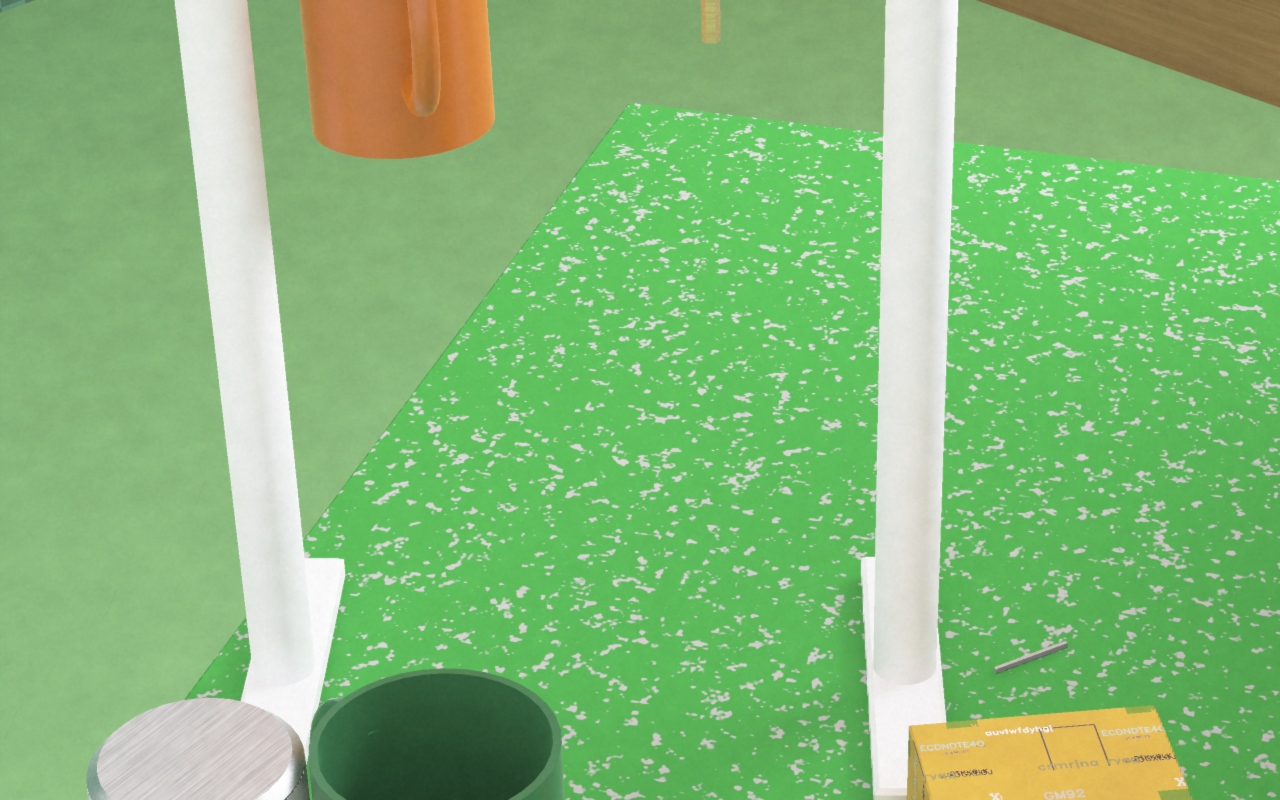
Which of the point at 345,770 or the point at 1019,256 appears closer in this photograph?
the point at 345,770

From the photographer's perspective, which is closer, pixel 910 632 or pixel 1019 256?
pixel 910 632

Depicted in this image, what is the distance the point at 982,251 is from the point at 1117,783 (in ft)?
1.626

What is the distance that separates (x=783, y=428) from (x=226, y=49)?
414 millimetres

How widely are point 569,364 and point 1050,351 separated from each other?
23.3 centimetres

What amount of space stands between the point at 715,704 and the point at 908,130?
269 mm

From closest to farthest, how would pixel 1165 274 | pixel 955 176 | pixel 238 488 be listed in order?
1. pixel 238 488
2. pixel 1165 274
3. pixel 955 176

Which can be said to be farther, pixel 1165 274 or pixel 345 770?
pixel 1165 274

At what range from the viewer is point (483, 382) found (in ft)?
4.671

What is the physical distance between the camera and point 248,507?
1.157 metres

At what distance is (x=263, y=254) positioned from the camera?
110.3 cm

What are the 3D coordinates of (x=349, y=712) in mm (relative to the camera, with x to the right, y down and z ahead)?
(-101, 108, 1026)

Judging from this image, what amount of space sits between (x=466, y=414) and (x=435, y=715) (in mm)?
369

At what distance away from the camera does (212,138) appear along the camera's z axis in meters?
1.072

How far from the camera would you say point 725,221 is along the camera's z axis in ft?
5.110

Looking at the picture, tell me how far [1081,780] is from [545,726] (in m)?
0.204

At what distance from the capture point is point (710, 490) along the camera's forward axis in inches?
52.67

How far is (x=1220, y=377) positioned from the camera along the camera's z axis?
1.410 meters

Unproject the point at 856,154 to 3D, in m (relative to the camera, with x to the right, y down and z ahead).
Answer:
(0.118, -0.134, 1.620)

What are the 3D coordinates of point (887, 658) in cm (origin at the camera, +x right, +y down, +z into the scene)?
(9.9, 10.4, 118.7)

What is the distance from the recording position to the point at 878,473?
1.149 meters

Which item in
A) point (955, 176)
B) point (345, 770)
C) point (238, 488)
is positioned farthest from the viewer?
point (955, 176)

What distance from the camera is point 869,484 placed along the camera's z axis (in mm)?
1339
